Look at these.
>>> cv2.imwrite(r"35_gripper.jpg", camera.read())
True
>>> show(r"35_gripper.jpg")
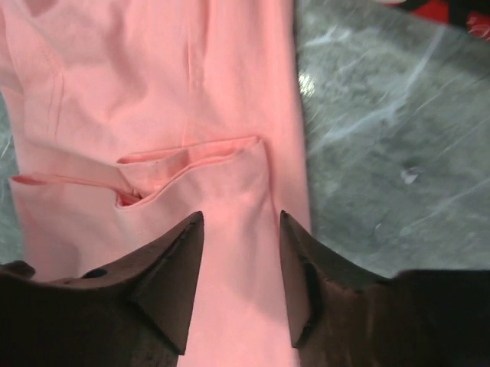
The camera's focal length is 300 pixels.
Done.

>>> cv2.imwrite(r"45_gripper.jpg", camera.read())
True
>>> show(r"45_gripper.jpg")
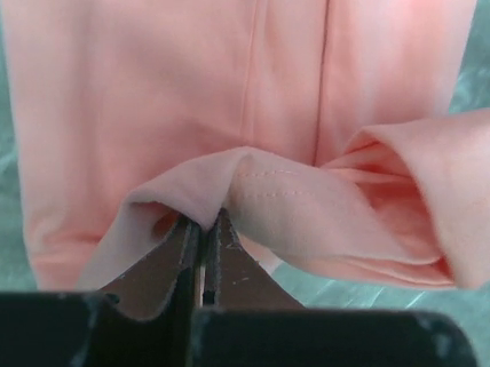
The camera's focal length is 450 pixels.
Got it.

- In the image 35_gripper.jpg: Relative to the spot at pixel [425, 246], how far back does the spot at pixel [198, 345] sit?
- 3.9 centimetres
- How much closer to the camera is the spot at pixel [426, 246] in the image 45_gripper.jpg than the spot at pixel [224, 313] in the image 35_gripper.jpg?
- 6.3 centimetres
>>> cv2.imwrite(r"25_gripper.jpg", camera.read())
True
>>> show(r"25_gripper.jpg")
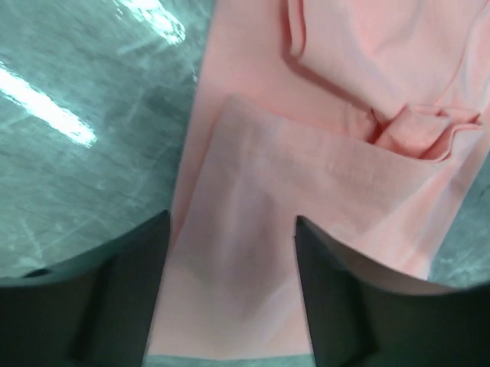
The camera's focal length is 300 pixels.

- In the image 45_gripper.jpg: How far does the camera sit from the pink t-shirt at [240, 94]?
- 22.0 centimetres
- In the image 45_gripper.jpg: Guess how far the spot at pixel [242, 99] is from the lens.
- 22.2 centimetres
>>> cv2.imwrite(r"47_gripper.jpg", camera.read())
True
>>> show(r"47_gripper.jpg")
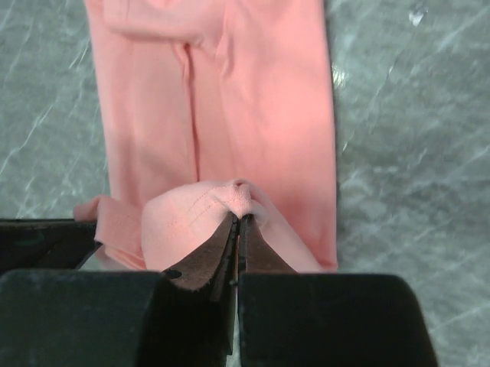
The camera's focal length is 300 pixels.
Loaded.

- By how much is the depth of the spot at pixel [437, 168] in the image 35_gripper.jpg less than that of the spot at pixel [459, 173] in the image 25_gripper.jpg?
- 7.1 centimetres
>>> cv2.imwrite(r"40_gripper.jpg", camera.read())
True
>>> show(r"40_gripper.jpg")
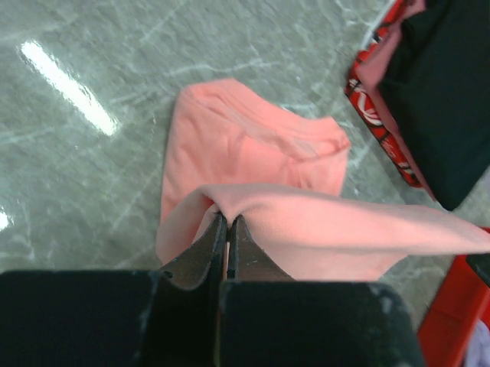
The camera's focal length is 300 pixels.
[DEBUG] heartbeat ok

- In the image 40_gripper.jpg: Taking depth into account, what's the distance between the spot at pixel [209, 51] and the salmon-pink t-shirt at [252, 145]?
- 10.3 centimetres
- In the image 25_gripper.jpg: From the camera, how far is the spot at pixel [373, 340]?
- 6.2 centimetres
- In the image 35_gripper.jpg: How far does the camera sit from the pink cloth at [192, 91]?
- 18.9 centimetres
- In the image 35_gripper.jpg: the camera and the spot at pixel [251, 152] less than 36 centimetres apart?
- Yes
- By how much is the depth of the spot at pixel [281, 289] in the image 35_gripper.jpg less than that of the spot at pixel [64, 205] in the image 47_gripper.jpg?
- 15.8 centimetres
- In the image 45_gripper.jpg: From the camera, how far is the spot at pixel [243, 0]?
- 20.1 centimetres
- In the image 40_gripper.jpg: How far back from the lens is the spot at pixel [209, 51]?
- 29.3 centimetres
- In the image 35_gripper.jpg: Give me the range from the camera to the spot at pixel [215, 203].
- 19.7 centimetres
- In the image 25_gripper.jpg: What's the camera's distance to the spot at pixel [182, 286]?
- 20.8 centimetres
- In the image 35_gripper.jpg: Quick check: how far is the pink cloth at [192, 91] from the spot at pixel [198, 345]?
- 18.5 centimetres
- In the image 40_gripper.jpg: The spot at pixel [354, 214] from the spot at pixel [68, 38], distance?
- 25.0 centimetres
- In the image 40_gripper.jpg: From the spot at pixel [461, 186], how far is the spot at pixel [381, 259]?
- 26.4 centimetres
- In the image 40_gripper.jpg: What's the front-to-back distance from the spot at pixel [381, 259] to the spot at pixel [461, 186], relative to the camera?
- 17.2 centimetres
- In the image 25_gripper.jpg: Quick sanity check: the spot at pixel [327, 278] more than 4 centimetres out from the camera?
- Yes
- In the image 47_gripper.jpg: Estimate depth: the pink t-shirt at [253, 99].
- 25.6 centimetres
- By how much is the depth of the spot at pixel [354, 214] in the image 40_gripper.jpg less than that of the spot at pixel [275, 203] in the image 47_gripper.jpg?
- 8.9 centimetres
